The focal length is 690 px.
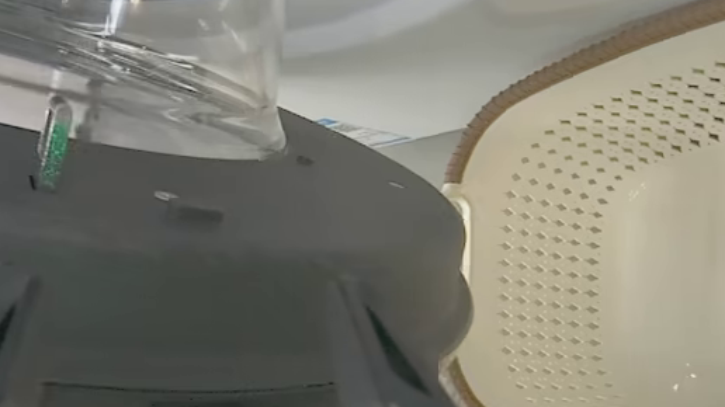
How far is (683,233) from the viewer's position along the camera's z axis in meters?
0.534

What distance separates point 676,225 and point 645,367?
0.323ft

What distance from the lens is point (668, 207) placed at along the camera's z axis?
54.5cm

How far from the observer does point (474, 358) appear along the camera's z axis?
19.47 inches

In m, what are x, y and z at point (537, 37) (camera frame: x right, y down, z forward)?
(0.105, -0.104, 0.471)

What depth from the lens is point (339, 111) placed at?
676 mm

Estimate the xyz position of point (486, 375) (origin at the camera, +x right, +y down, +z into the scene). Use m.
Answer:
(0.077, 0.112, 0.491)

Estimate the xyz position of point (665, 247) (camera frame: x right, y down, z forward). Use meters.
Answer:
(0.199, 0.029, 0.543)

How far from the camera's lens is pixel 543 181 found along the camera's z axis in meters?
0.545

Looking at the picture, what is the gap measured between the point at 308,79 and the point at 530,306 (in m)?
0.242

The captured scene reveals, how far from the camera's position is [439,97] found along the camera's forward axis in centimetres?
61.7

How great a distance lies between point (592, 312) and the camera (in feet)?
1.830

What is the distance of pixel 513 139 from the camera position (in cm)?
52.5

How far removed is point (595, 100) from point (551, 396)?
0.194 m

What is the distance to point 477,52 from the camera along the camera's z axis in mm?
501
